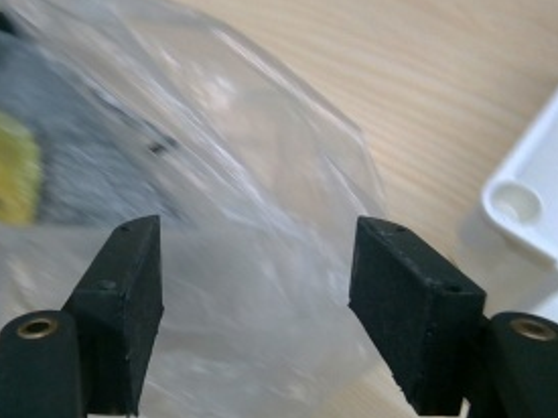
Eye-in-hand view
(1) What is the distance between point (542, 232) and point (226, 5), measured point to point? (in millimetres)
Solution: 240mm.
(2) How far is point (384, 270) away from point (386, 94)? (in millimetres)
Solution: 208mm.
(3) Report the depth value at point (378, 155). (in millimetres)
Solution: 257mm.
